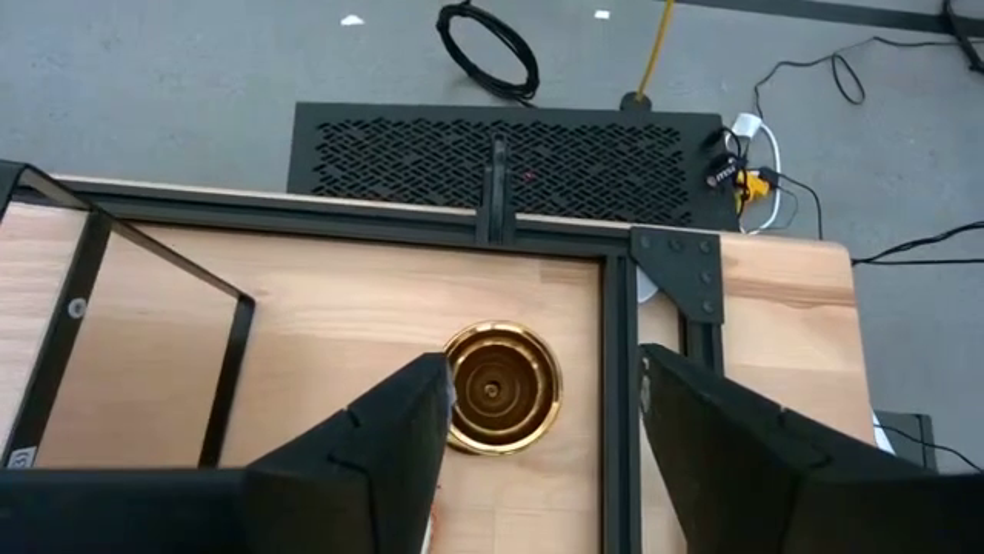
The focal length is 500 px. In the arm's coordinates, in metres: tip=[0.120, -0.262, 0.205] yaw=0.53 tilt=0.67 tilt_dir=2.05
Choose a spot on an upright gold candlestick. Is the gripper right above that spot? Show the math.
Upright gold candlestick: at (500, 388)
Going straight down, the gripper lands at: (500, 416)
Offset right in the picture ≈ 0.000 m
Offset up in the picture ≈ 0.017 m
Picture right, in the arm's axes = (cos(yaw), sin(yaw)) = (cos(0.53), sin(0.53)) = (0.863, 0.506)
Picture up, in the arm's axes = (-sin(yaw), cos(yaw)) = (-0.506, 0.863)
Move = offset right × picture right + offset up × picture up = 0.000 × (0.863, 0.506) + 0.017 × (-0.506, 0.863) = (-0.009, 0.015) m
New position = tip + move = (0.120, -0.262) + (-0.009, 0.015) = (0.111, -0.247) m
Distance to move = √((-0.009)² + 0.015²) = 0.017 m
Lined up (within 0.02 m)? 0.017 < 0.02, so yes
